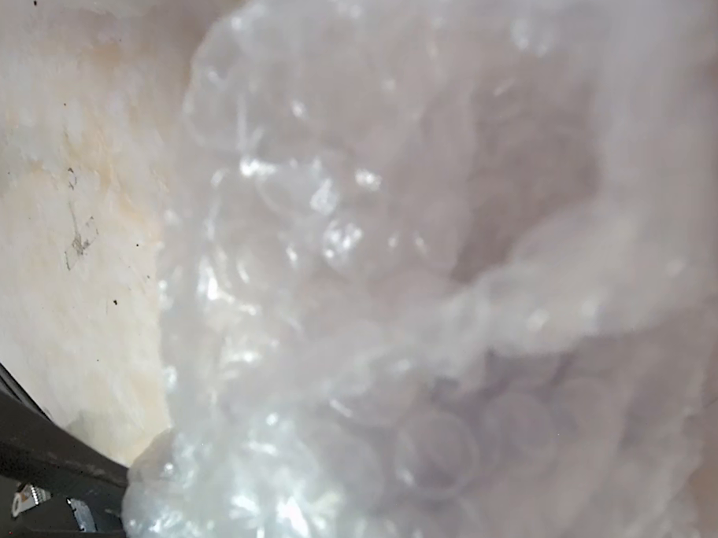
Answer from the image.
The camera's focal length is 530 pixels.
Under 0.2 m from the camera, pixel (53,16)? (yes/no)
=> no
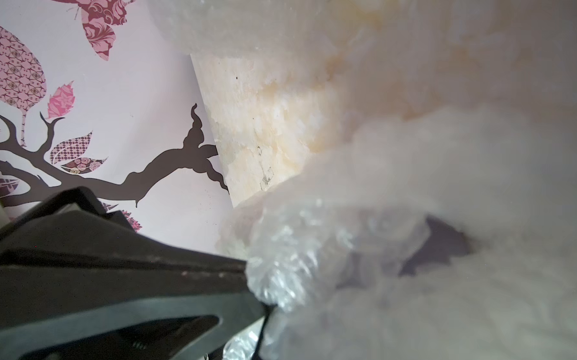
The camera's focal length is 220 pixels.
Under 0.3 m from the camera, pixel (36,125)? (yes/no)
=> no
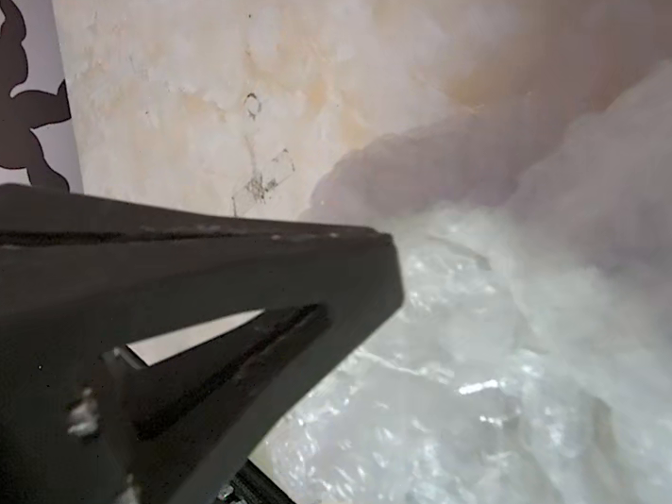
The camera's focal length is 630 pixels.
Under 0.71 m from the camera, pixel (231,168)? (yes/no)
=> yes
